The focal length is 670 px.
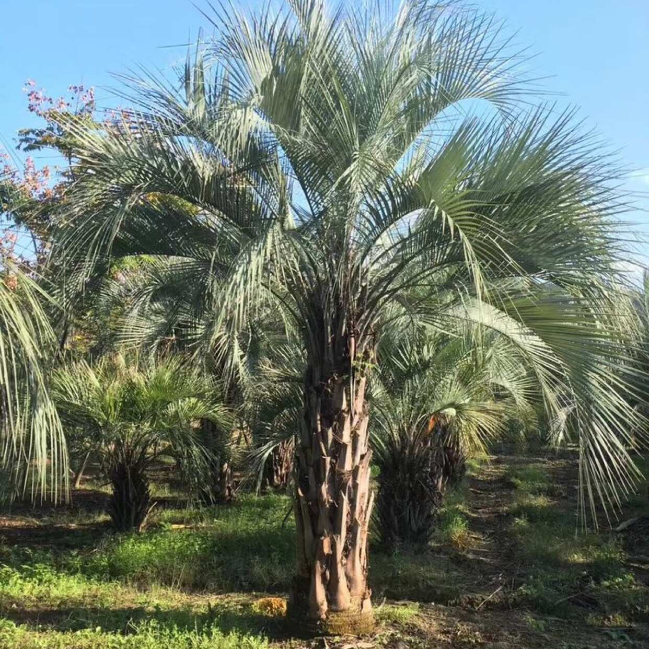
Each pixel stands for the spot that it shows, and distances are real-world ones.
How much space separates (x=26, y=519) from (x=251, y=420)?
4581 millimetres

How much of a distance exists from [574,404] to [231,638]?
2892 mm

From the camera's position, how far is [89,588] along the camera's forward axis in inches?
263

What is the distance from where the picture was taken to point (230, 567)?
7520mm

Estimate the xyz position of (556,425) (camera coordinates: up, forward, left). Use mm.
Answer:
(-1130, 7512, -2597)

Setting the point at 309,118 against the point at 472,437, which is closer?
the point at 309,118

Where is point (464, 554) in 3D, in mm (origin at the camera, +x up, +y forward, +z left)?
(-2976, 8688, -1814)

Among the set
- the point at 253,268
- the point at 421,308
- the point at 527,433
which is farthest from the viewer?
the point at 527,433

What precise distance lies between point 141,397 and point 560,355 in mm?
5672

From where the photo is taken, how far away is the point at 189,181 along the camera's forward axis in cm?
484

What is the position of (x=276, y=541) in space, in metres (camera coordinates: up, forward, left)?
(-2.70, 8.35, 0.60)

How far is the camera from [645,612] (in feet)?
20.4

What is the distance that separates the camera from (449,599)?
650 cm

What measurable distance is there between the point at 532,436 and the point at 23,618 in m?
19.3

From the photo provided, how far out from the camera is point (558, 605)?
20.7 ft

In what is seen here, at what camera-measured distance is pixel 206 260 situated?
5.43 m

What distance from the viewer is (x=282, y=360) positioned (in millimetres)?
8336

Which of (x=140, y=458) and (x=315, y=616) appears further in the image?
(x=140, y=458)

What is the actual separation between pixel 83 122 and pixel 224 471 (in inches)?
313

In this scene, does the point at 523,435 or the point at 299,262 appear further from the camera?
the point at 523,435

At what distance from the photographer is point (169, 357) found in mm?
9469

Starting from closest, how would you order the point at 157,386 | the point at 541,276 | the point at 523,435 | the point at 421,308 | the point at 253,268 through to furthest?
the point at 253,268 → the point at 541,276 → the point at 421,308 → the point at 157,386 → the point at 523,435

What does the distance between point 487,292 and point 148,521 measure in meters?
7.54
